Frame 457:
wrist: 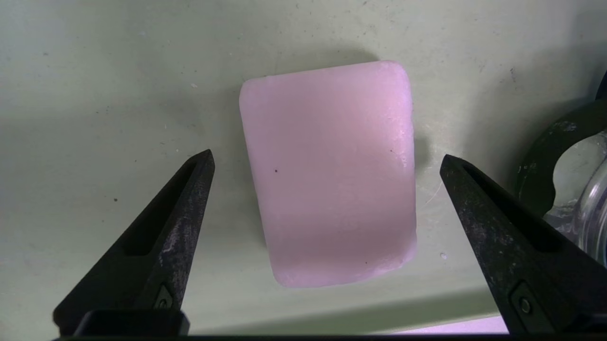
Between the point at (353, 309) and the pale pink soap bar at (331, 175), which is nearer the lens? The pale pink soap bar at (331, 175) is in front.
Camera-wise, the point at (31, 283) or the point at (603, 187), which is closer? Should be the point at (603, 187).
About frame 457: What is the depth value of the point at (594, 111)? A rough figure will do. Looks like 0.11 meters.
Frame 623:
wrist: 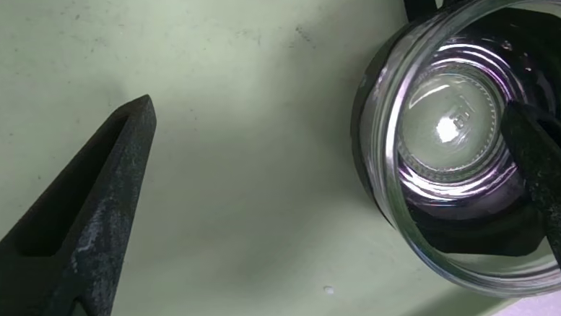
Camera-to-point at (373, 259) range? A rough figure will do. Its depth is about 0.17 meters.
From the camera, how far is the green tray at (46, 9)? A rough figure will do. Depth: 0.14 meters.
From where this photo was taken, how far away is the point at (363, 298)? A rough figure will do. Roughly 0.17 meters.
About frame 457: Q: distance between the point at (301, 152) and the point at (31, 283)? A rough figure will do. I'd say 0.15 meters.
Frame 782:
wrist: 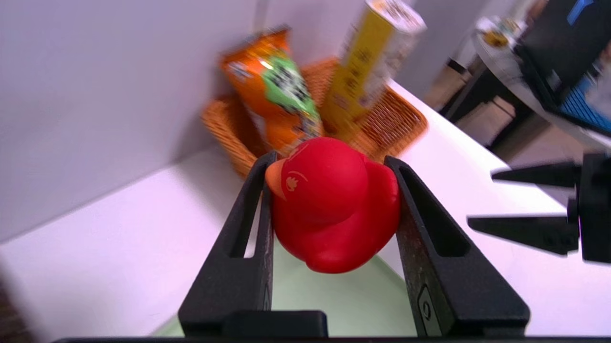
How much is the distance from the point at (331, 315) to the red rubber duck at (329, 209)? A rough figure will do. Just about 0.27 meters.
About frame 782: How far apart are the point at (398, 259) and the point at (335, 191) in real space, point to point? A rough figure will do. About 0.33 meters apart.
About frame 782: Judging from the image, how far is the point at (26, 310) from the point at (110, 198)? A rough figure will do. It's about 0.12 meters.
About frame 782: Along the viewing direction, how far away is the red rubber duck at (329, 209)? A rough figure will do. Maybe 0.10 meters.
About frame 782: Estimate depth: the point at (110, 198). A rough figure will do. It's about 0.35 meters away.
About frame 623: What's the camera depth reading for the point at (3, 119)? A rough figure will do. Its depth is about 0.15 meters.
